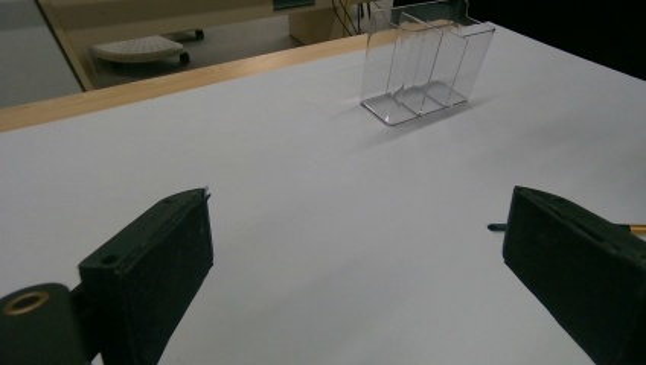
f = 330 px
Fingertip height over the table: 11.7cm.
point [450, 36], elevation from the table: 8.9cm.
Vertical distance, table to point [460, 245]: 0.0cm.
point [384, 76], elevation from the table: 4.9cm.
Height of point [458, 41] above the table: 8.2cm.
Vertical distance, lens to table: 19.9cm.
